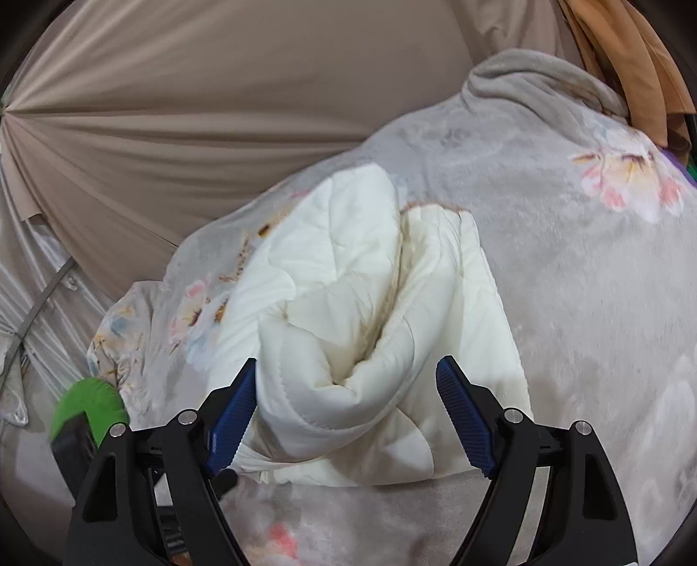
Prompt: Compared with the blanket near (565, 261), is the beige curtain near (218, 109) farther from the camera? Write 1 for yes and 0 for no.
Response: 1

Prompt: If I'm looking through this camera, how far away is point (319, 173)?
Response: It's about 0.553 m away.

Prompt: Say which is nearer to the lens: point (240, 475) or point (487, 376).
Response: Point (487, 376), it seems.

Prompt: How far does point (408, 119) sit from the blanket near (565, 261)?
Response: They're about 0.468 m apart.

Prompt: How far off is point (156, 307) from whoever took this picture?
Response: 0.689 m or so.

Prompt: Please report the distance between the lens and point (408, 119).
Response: Depth: 0.499 m.

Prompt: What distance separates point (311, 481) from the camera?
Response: That's 0.183 m.

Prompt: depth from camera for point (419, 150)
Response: Depth: 0.438 m.

